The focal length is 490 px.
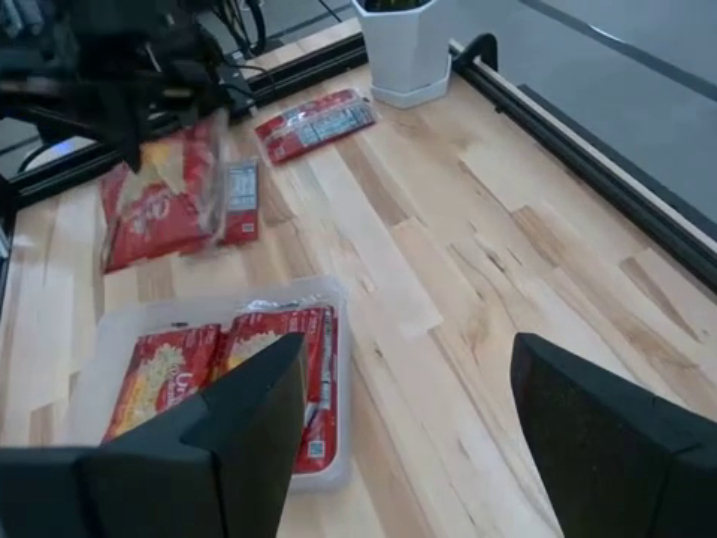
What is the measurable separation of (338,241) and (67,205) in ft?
1.54

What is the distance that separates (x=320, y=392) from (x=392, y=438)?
0.07 m

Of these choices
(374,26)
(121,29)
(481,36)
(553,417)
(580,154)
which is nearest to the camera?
(553,417)

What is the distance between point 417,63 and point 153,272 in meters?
0.45

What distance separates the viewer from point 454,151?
0.64 m

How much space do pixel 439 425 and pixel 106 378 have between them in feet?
1.15

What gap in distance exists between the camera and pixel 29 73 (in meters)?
0.40

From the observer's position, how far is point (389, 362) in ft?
1.52

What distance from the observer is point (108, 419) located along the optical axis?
18.96 inches

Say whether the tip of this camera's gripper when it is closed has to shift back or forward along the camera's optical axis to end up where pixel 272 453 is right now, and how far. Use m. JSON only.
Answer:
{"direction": "back", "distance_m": 0.029}

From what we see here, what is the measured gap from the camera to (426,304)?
49.6 centimetres

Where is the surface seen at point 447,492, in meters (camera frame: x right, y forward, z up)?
(0.070, 0.377, -0.175)

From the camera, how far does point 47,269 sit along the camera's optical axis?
669 millimetres

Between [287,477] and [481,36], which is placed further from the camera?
[481,36]

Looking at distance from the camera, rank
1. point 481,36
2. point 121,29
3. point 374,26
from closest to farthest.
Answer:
point 121,29
point 374,26
point 481,36

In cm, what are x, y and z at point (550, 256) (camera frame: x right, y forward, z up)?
(20.0, 50.2, 1.3)

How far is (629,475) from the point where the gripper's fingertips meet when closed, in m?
0.05

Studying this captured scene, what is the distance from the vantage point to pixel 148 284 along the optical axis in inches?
23.80

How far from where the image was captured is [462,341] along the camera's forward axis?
46.0cm

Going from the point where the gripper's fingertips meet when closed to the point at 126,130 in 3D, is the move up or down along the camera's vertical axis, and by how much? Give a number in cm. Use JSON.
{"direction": "up", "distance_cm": 14.3}

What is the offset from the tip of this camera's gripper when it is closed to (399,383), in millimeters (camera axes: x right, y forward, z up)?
(26, 337, -86)

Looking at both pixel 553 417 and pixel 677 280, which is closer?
pixel 553 417

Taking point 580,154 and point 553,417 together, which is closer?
point 553,417

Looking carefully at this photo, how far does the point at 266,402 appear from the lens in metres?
0.08

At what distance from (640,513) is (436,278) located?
457mm

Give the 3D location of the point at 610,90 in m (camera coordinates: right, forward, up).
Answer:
(1.149, 2.184, 0.814)

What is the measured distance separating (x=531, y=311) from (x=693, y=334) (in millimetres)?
137
